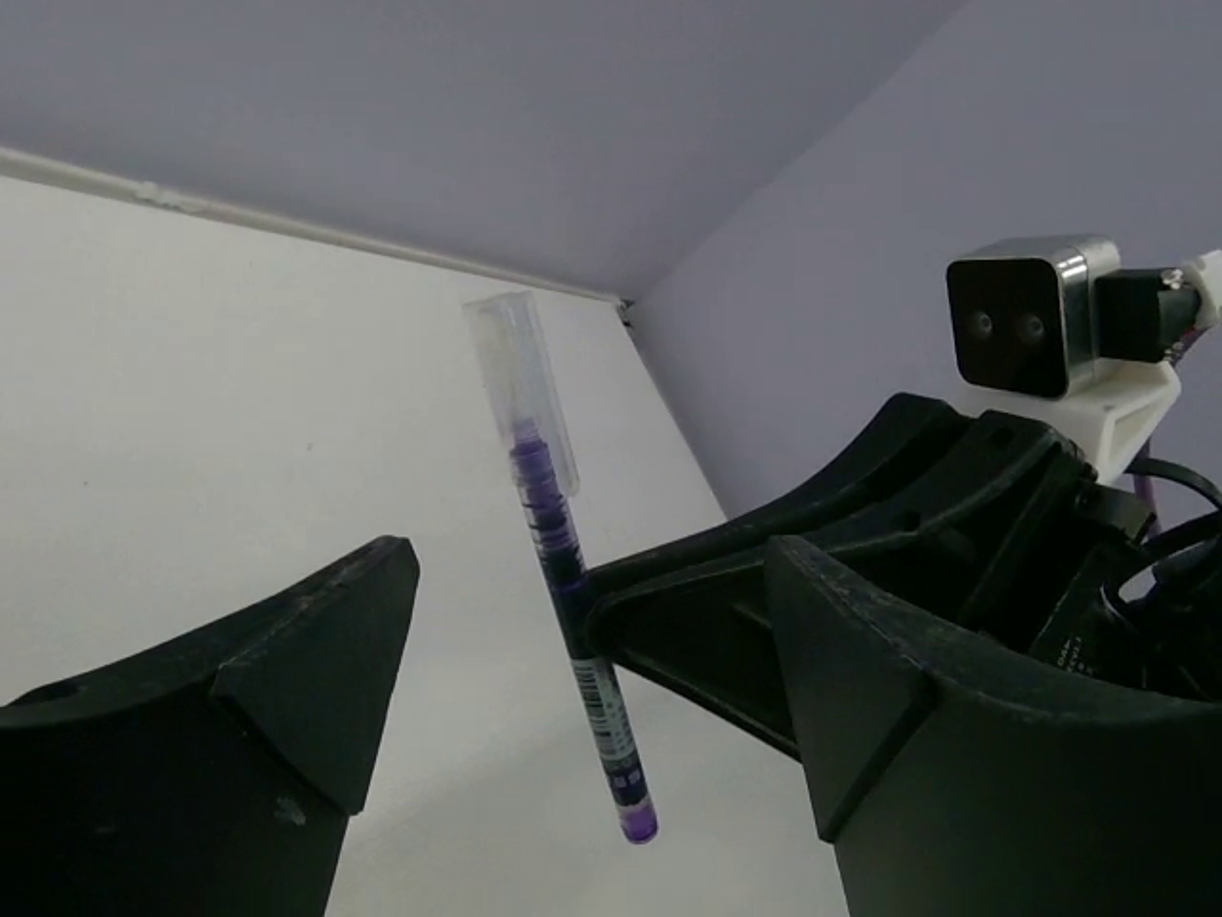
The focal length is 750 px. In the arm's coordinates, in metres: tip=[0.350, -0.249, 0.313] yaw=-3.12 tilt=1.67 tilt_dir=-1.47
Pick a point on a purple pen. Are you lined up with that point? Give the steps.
Purple pen: pixel (527, 444)
Going straight down, the gripper lands at: (126, 906)
Offset right in the image: about -0.017 m, ignoring height (the point only appears right of the landing spot because of the viewpoint)
Offset up in the image: about 0.020 m
Image right, in the arm's axes = (cos(yaw), sin(yaw)) = (cos(-3.12), sin(-3.12)) = (-1.000, -0.022)
Image up, in the arm's axes = (-sin(yaw), cos(yaw)) = (0.022, -1.000)
Move = offset right * image right + offset up * image up = -0.017 * (-1.000, -0.022) + 0.020 * (0.022, -1.000) = (0.017, -0.020) m
Goal = tip + move = (0.350, -0.249) + (0.017, -0.020) = (0.367, -0.269) m
Length of the move = sqrt(0.017^2 + (-0.020)^2) = 0.026 m
Lined up (within 0.02 m)? 0.026 >= 0.02, so no
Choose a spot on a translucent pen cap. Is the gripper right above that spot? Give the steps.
Translucent pen cap: pixel (520, 381)
Going straight down, the gripper lands at: (126, 906)
Offset right in the image: about -0.024 m, ignoring height (the point only appears right of the landing spot because of the viewpoint)
Offset up in the image: about 0.030 m
Image right, in the arm's axes = (cos(yaw), sin(yaw)) = (cos(-3.12), sin(-3.12)) = (-1.000, -0.022)
Image up, in the arm's axes = (-sin(yaw), cos(yaw)) = (0.022, -1.000)
Move = offset right * image right + offset up * image up = -0.024 * (-1.000, -0.022) + 0.030 * (0.022, -1.000) = (0.025, -0.029) m
Goal = tip + move = (0.350, -0.249) + (0.025, -0.029) = (0.375, -0.278) m
Length of the move = sqrt(0.025^2 + (-0.029)^2) = 0.038 m
Lined up (within 0.02 m)? 0.038 >= 0.02, so no
